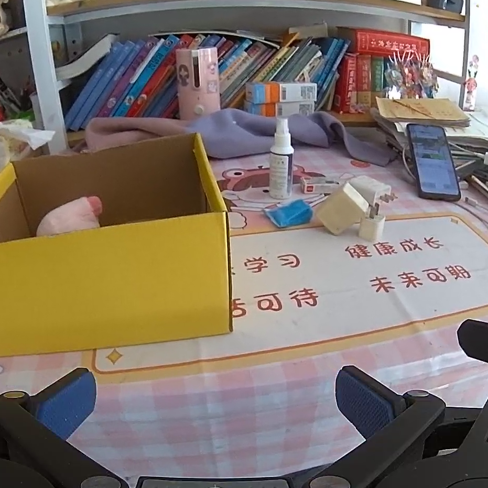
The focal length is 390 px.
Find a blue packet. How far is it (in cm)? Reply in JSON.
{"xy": [289, 214], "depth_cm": 48.5}
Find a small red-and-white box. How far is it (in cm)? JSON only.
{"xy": [316, 186], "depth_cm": 55.6}
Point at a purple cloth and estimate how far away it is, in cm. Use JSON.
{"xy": [240, 131], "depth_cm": 67.4}
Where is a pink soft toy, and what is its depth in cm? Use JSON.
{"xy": [68, 219], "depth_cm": 37.3}
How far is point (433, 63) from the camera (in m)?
0.83
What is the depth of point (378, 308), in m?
0.35
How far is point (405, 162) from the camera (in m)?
0.60
